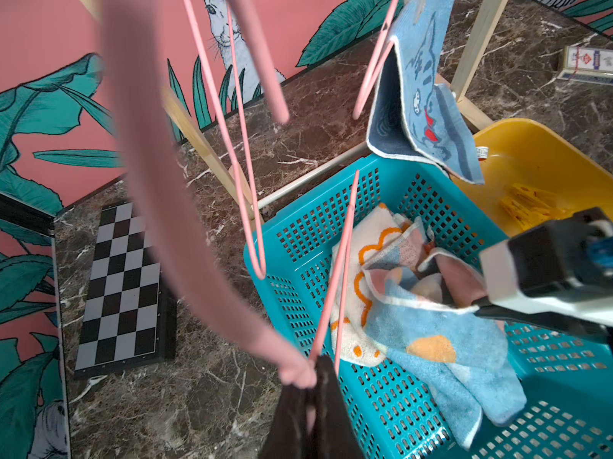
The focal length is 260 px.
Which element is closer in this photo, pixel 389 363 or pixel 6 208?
pixel 389 363

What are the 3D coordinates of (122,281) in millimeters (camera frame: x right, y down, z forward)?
(-302, 80, 422)

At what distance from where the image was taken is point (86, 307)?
41.6 cm

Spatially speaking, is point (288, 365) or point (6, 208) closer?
point (288, 365)

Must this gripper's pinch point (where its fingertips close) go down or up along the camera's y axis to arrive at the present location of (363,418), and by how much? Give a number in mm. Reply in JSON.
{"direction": "down", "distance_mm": 168}

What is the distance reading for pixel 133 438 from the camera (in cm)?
36.3

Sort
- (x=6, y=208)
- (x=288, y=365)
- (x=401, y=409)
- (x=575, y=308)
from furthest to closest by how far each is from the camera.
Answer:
(x=6, y=208) > (x=401, y=409) > (x=575, y=308) > (x=288, y=365)

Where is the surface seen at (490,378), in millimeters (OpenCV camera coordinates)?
(208, 157, 295)

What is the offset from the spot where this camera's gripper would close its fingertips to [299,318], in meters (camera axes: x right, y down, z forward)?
(-0.008, 0.059, 0.235)

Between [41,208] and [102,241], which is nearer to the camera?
[102,241]

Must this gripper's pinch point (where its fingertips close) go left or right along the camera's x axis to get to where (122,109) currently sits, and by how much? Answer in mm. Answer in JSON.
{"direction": "left", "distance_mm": 29}

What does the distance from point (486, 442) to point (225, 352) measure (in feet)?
1.084

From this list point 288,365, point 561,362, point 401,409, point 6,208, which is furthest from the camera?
point 6,208

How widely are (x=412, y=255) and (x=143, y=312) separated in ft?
1.316

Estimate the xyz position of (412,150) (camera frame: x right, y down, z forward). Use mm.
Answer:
(137, -97, 330)

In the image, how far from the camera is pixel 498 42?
1.675ft

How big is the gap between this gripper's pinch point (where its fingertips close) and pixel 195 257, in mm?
69

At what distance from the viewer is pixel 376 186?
36.8 cm

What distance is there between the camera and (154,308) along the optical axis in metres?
0.397

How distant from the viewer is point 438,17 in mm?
299

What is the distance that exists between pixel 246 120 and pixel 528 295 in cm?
54.4

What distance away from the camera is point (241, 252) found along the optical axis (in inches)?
17.19

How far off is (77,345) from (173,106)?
1.389 feet

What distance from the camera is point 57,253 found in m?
0.500

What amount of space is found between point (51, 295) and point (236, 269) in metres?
0.402

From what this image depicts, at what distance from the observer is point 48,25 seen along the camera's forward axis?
0.360m

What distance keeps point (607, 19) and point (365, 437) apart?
0.863 metres
